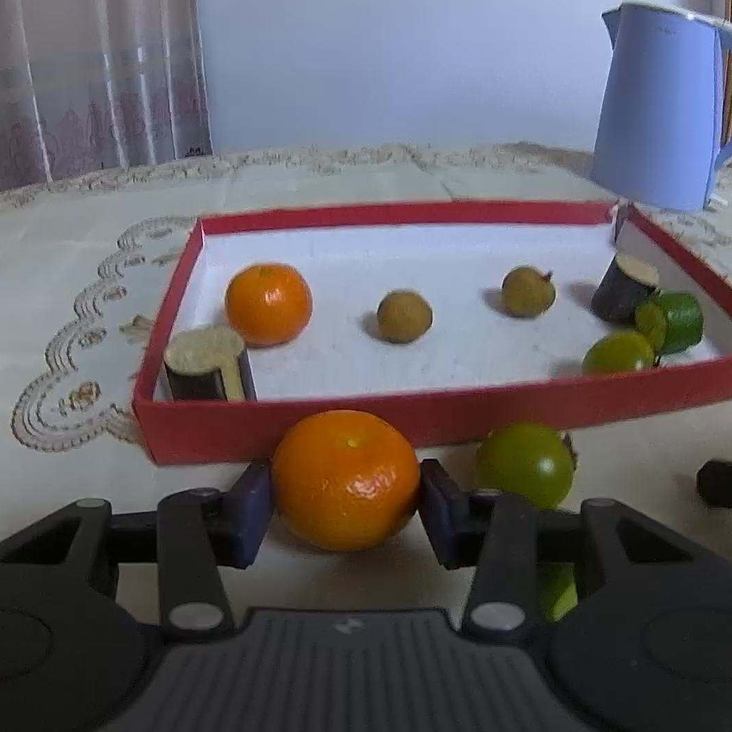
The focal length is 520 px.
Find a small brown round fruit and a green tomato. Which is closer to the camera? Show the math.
Small brown round fruit: pixel (402, 313), depth ≈ 24.4 cm
Green tomato: pixel (525, 459), depth ≈ 15.8 cm
Comparison: 15.8 < 24.4
Answer: green tomato
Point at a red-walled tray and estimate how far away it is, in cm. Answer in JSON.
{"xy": [180, 431], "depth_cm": 17.8}
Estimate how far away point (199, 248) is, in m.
0.308
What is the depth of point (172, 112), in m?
1.167
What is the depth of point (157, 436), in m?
0.179
